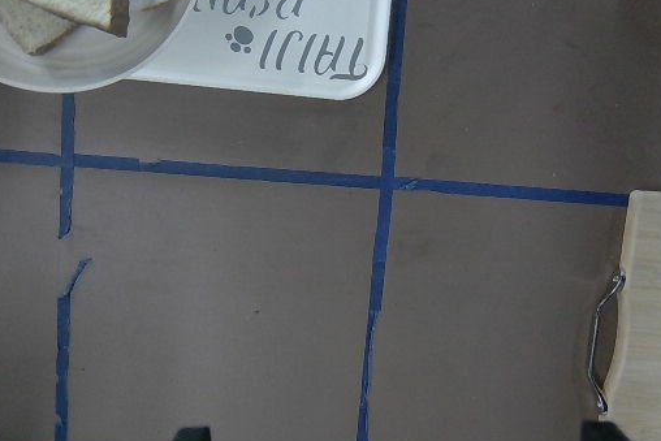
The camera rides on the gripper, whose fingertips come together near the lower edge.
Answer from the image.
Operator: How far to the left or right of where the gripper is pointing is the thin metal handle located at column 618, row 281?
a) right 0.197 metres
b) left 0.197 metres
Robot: a
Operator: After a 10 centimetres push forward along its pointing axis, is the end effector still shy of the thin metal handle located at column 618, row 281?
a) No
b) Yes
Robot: b
